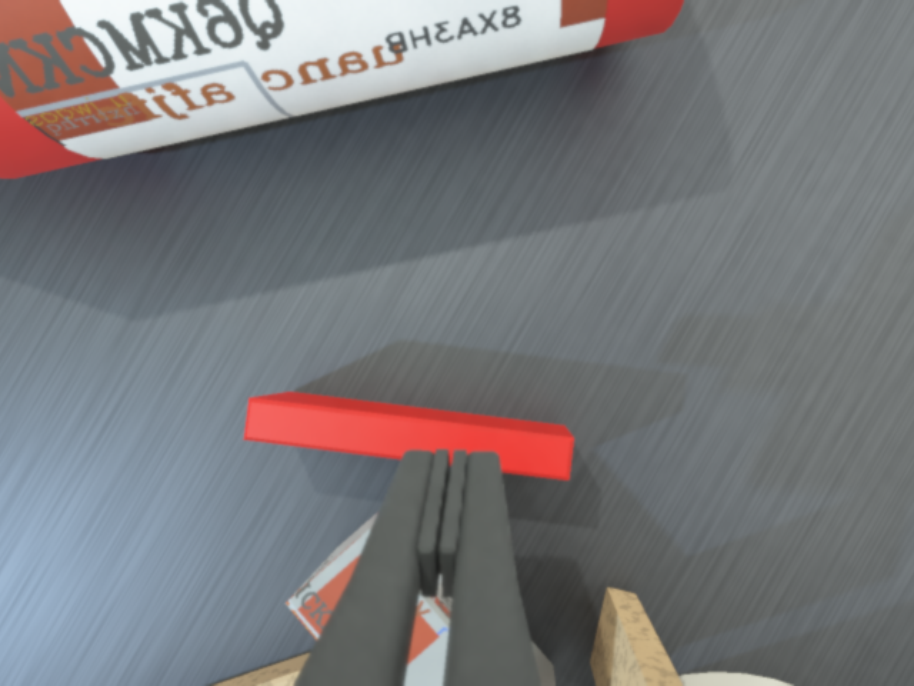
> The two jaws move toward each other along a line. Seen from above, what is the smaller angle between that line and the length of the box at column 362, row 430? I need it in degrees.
6
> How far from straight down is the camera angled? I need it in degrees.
5
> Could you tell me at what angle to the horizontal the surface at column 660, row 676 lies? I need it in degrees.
90
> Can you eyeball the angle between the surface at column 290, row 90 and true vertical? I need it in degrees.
5
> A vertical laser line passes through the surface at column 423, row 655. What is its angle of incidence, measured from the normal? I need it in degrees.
0
